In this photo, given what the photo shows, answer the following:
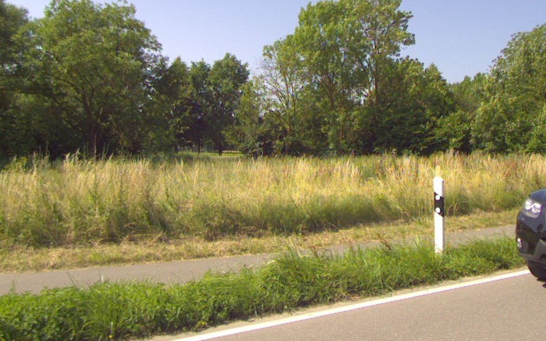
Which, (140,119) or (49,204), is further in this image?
(140,119)

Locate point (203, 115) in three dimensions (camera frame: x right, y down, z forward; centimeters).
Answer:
(-994, -755, 7269)

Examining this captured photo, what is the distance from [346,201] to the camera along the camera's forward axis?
11494 mm

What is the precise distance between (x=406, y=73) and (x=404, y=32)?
545 centimetres

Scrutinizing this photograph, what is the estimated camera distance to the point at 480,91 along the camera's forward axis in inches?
2031

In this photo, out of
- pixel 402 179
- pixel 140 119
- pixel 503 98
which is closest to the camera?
pixel 402 179

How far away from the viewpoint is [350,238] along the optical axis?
9995mm

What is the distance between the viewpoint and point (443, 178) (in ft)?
45.1

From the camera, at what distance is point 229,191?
34.6ft

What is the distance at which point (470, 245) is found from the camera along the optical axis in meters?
7.24

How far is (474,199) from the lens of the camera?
45.4ft

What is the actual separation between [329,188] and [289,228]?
5.62 feet

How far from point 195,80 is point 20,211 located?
66.3 m

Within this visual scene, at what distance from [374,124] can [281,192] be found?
39.0 meters

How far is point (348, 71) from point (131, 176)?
130ft

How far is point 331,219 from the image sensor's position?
436 inches

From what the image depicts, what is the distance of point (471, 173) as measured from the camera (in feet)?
48.4

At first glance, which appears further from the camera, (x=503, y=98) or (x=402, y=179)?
(x=503, y=98)

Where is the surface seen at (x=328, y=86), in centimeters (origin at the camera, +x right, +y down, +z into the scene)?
(516, -757, 4815)

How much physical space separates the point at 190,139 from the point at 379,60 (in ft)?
125

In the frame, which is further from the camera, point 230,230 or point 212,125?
point 212,125

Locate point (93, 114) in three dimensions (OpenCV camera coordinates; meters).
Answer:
(-14.31, -4.29, 40.48)

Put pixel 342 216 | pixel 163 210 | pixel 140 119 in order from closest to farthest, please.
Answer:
pixel 163 210 → pixel 342 216 → pixel 140 119
